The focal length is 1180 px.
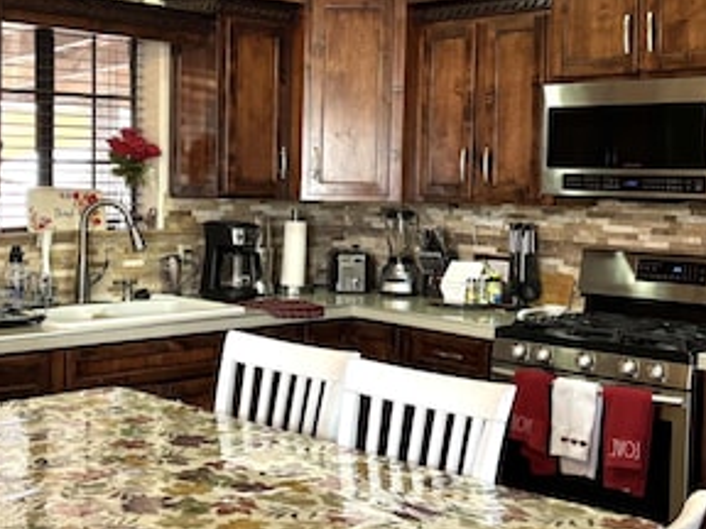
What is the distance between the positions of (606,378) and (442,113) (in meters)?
1.48

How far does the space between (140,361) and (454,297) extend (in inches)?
54.3

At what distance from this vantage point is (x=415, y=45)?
193 inches

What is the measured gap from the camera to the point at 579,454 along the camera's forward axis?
3796mm

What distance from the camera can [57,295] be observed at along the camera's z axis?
4.49 m

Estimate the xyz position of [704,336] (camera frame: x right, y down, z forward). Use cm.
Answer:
(114, 23, 390)

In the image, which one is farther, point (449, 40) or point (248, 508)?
point (449, 40)

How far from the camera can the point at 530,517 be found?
1987 millimetres

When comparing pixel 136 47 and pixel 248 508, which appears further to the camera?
pixel 136 47

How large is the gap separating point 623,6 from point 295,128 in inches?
57.2

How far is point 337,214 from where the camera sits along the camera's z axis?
547 centimetres

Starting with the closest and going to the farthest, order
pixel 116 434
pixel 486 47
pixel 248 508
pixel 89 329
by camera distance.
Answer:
1. pixel 248 508
2. pixel 116 434
3. pixel 89 329
4. pixel 486 47

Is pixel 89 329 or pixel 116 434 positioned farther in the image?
pixel 89 329

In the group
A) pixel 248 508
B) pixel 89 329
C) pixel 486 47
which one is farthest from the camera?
pixel 486 47

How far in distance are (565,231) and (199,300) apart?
1504 millimetres

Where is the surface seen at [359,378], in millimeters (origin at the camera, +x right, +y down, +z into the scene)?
(12, 242, 2523)

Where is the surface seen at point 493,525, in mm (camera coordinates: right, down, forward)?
(226, 419, 1926)

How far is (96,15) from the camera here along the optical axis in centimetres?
443

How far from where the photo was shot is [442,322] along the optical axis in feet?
14.3

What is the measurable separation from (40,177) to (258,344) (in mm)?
1980

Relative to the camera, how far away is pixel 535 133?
4.55 metres

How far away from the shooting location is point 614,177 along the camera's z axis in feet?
13.9

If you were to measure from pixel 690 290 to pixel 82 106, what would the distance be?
2425mm
